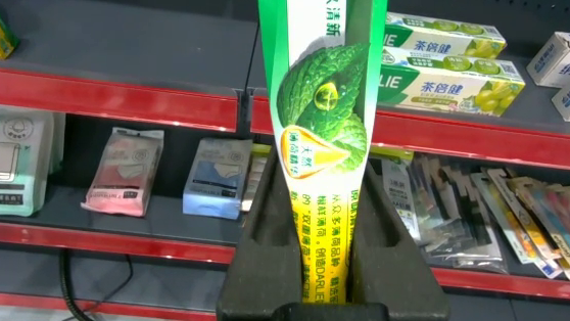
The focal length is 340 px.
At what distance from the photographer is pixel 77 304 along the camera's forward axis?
94.4 centimetres

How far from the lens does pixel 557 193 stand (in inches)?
32.82

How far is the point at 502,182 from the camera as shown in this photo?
0.825m

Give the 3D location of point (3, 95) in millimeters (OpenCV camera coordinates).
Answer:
(-302, -70, 357)

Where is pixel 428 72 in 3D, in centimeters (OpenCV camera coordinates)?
(13.9, -8.6, 33.1)

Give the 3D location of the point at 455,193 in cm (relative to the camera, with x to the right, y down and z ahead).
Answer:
(38.1, 7.6, 76.5)

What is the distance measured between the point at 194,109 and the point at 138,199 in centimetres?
40.9

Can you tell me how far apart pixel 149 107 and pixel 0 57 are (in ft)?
0.528

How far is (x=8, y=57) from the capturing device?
35.2cm

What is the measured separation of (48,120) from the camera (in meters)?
0.686

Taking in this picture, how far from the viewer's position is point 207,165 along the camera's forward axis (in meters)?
0.745

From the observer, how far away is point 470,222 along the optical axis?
73.0cm

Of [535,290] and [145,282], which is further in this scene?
[145,282]

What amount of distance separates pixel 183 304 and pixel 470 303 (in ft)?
2.829

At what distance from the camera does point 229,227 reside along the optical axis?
706 millimetres

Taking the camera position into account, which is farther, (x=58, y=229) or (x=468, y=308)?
(x=468, y=308)

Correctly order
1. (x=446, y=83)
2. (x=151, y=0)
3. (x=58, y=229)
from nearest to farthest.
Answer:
1. (x=446, y=83)
2. (x=151, y=0)
3. (x=58, y=229)

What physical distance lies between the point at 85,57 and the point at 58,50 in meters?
0.034

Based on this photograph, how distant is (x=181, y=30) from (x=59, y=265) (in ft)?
2.935

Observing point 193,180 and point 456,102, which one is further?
point 193,180

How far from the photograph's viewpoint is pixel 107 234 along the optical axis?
66.9 centimetres

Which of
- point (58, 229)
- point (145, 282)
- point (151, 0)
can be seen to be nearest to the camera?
point (151, 0)

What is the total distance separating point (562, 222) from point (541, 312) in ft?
1.436
